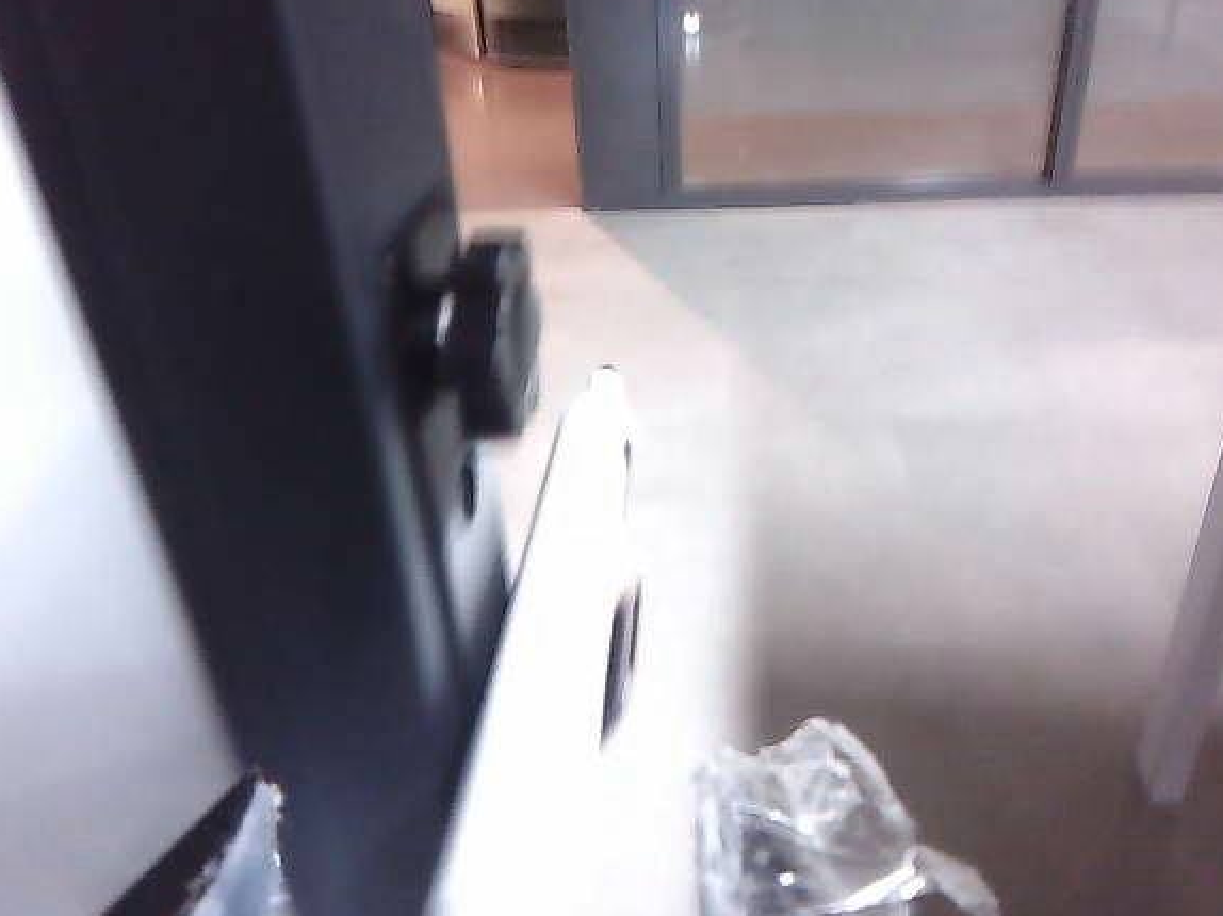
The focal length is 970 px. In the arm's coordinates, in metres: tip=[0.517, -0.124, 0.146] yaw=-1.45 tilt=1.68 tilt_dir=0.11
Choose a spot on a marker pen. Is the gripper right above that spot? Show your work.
Marker pen: pixel (576, 603)
Spot straight below the gripper: (501, 855)
Offset right in the image ≈ 0.007 m
Offset up in the image ≈ 0.035 m
Image right, in the arm's axes = (cos(yaw), sin(yaw)) = (cos(-1.45), sin(-1.45)) = (0.121, -0.993)
Image up, in the arm's axes = (-sin(yaw), cos(yaw)) = (0.993, 0.121)
Move = offset right × image right + offset up × image up = 0.007 × (0.121, -0.993) + 0.035 × (0.993, 0.121) = (0.036, -0.003) m
Goal = tip + move = (0.517, -0.124) + (0.036, -0.003) = (0.553, -0.127) m
Distance to move = √(0.036² + (-0.003)²) = 0.036 m
Lined up (within 0.02 m)? 0.036 ≥ 0.02, so no
